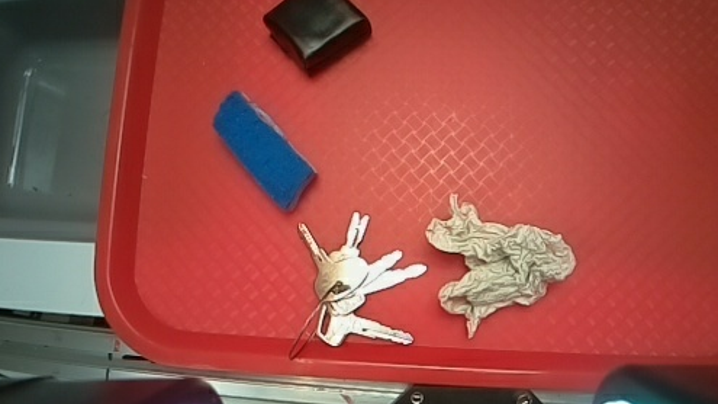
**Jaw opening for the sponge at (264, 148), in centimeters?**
Roughly 2.9 cm.

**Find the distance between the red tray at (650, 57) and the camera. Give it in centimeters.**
It's about 29.0 cm away.

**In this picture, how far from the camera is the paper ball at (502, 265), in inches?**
Close to 10.2 in.

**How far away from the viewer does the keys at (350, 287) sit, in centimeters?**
27.6 cm, roughly.

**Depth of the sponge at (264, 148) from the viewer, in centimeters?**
The depth is 26.9 cm.

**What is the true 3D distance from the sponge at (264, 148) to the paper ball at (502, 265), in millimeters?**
The distance is about 147 mm.

